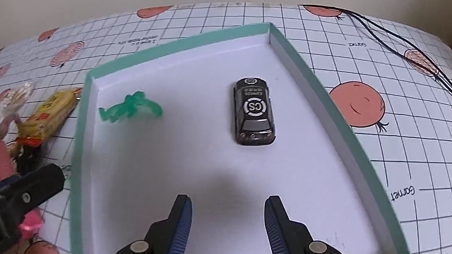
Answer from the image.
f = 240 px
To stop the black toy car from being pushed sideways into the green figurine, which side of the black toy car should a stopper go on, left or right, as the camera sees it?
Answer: Left
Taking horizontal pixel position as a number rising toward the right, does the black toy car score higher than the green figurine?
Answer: Yes
